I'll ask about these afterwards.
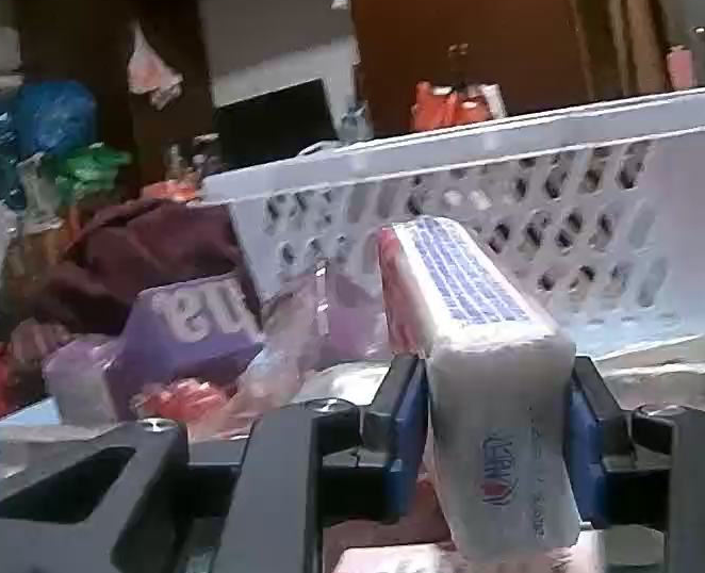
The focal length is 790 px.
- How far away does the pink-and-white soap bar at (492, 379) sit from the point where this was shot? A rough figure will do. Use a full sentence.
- The scene depth at the pink-and-white soap bar at (492, 379) is 12 cm.
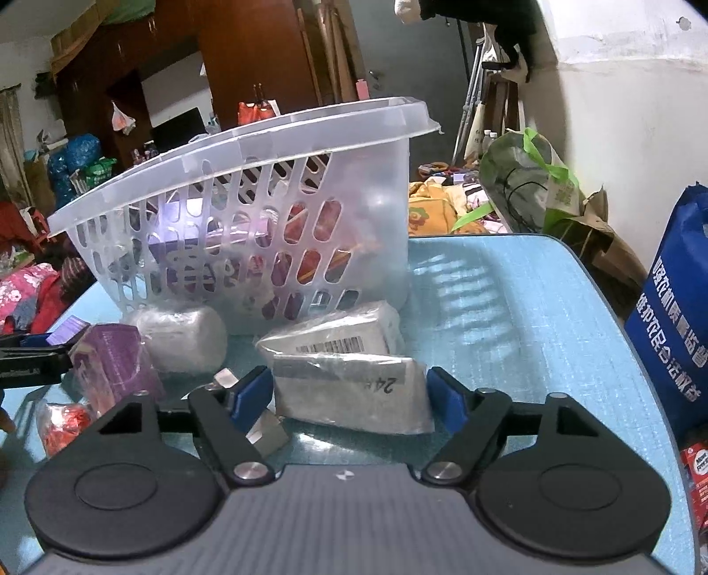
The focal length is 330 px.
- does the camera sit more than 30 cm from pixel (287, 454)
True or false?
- False.
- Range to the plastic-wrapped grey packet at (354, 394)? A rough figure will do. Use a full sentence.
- In camera coordinates, the plastic-wrapped grey packet at (354, 394) has a depth of 12 cm.
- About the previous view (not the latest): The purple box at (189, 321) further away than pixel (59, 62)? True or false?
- False.
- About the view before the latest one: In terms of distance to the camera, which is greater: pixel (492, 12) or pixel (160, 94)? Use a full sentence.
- Given pixel (492, 12) and pixel (160, 94), the farther one from the lens is pixel (160, 94).
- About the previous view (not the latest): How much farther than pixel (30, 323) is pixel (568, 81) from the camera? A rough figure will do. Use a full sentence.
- Along the optical axis, pixel (568, 81) lies beyond pixel (30, 323) by 114 cm.
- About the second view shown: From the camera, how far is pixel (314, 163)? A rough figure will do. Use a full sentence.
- The depth of pixel (314, 163) is 15 cm.
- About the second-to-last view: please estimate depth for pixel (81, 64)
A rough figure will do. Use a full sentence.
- Pixel (81, 64) appears at a camera distance of 349 cm.
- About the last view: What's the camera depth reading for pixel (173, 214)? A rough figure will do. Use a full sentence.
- Relative to the camera, pixel (173, 214) sits at a depth of 16 cm.
